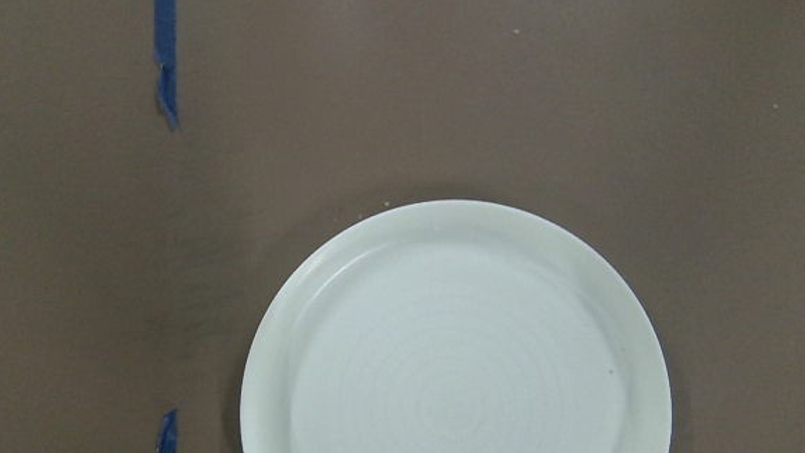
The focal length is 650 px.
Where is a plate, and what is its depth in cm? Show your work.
Position in the image: (457, 359)
Edge pixels: (253, 345), (670, 433)
Size in the image = √((670 - 253)² + (433 - 345)²) = 426 px
Physical size ≈ 18.7 cm
Depth = focal length · physical size / size in the image = 650 · 18.7 / 426 = 28.5 cm
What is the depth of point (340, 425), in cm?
29.1
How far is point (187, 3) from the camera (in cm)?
30.2
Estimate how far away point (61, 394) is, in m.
0.29
